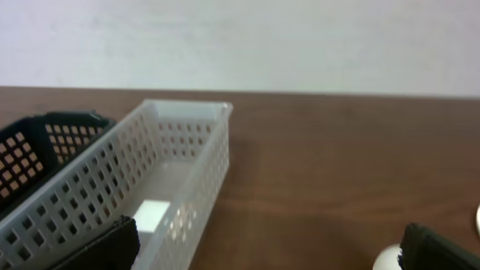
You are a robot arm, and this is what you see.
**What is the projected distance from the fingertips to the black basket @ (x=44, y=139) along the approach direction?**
241 mm

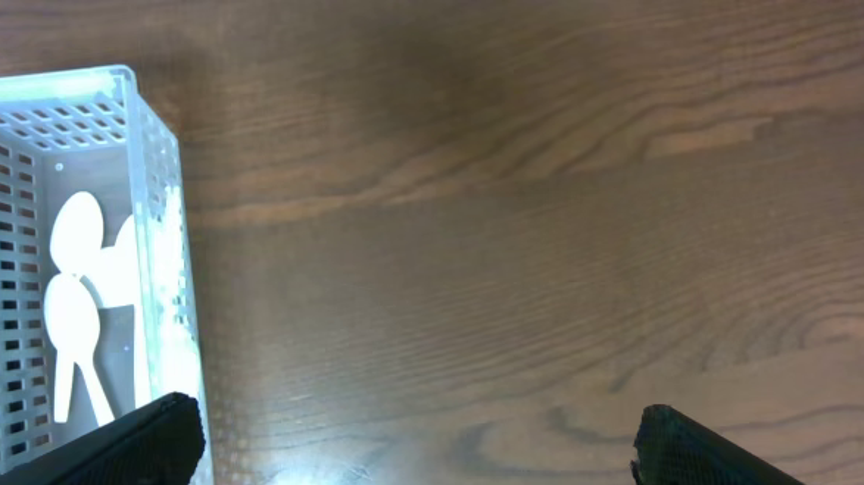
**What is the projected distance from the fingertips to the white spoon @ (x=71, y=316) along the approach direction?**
223 mm

